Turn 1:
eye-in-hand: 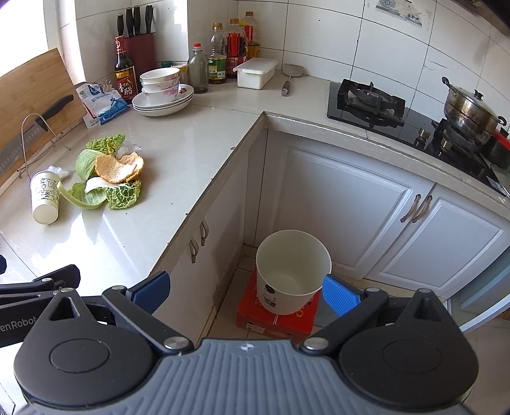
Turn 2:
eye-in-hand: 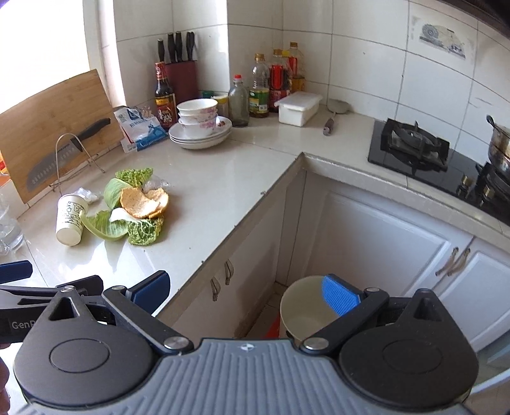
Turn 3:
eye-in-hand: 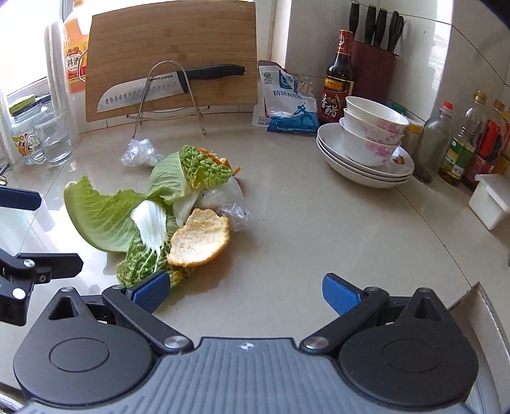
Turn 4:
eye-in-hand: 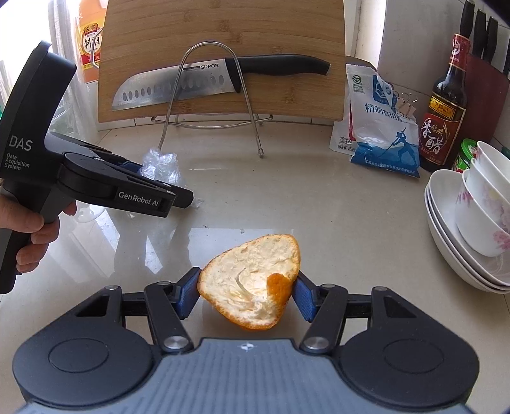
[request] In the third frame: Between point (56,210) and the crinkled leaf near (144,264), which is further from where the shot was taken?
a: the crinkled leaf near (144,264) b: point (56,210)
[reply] b
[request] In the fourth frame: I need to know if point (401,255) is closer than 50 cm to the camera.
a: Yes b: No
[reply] a
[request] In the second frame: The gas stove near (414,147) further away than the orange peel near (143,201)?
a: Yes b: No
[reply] a
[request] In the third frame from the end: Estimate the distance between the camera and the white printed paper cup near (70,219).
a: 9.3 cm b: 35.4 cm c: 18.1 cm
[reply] b
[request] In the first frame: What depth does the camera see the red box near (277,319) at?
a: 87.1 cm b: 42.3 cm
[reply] a
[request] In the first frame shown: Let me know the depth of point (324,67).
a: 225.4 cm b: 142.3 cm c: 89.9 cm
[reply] c
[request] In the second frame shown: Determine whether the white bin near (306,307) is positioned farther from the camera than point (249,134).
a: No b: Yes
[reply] b
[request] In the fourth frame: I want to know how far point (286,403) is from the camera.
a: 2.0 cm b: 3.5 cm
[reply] b
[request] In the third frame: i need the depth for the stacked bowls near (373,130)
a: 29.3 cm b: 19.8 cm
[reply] a
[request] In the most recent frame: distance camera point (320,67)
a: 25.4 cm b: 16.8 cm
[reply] a
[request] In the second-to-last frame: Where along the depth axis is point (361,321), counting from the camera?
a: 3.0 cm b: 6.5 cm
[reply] b
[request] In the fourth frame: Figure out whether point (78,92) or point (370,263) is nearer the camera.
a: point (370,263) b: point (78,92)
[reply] a
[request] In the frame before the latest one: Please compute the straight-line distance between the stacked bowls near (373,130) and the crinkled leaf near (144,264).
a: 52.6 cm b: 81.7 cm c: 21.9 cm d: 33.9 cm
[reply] d
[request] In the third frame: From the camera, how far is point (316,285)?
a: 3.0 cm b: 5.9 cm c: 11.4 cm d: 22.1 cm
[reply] d
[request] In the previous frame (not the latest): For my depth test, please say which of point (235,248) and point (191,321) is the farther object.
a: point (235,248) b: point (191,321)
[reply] a
